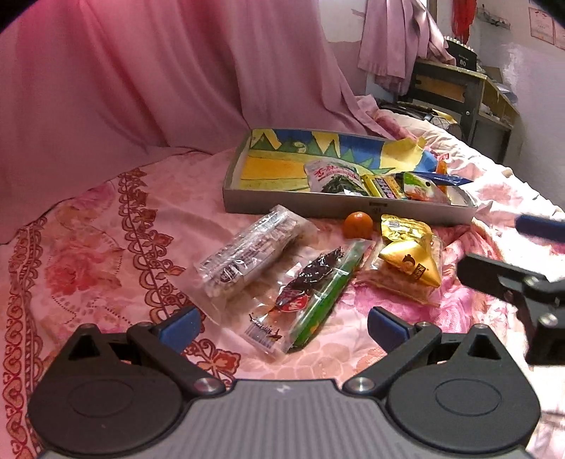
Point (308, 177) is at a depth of 39.1 centimetres.
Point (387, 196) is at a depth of 34.0 centimetres.
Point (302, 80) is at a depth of 58.3 centimetres.
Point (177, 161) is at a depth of 41.7 centimetres.
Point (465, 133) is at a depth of 71.8 centimetres.
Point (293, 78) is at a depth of 57.8 centimetres.
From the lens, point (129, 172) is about 37.2 centimetres away.
